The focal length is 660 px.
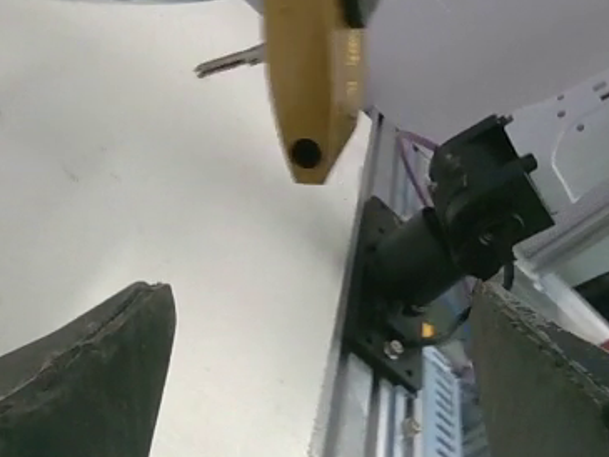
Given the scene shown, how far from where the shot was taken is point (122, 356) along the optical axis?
11.4 cm

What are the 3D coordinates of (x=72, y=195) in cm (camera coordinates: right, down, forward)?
(-12.0, -1.7, 34.1)

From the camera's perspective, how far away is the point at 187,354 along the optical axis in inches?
13.02

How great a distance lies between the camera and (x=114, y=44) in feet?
1.496

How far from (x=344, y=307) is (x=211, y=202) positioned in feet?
0.397

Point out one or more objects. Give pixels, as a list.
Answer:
- key (231, 64)

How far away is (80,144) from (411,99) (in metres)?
0.487

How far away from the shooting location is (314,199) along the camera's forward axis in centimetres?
52.5

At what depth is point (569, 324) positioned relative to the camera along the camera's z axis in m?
0.803

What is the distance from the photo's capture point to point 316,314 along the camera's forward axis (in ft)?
1.415

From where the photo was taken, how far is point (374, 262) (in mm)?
504

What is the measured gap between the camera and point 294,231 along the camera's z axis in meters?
0.474

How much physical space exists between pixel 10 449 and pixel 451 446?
1.371 ft

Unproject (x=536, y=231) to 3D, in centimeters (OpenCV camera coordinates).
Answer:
(15.8, 0.2, 44.1)

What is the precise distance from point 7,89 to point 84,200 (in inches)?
3.02

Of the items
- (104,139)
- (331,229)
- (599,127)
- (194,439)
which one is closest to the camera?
(194,439)

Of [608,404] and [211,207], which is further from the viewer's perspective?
[211,207]

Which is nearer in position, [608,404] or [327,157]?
[608,404]
